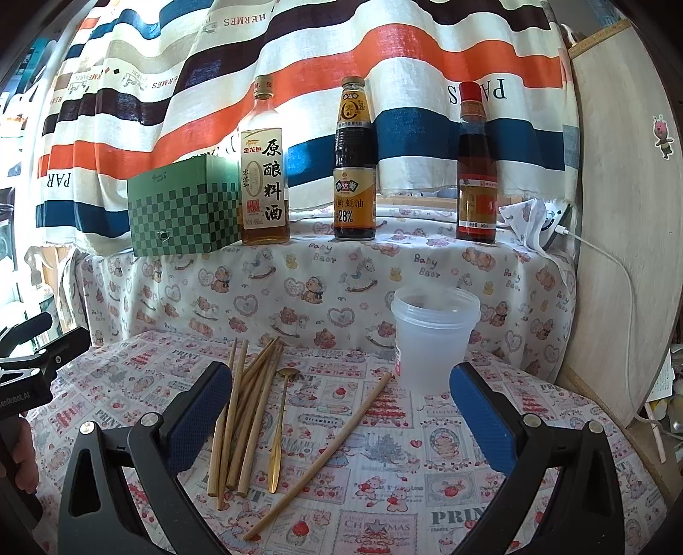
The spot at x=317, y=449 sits 0.192 m from the camera.
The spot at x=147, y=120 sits 0.346 m from the camera.
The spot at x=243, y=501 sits 0.133 m from the camera.
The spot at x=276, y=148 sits 0.303 m from the camera.
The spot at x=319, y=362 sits 0.329 m from the camera.
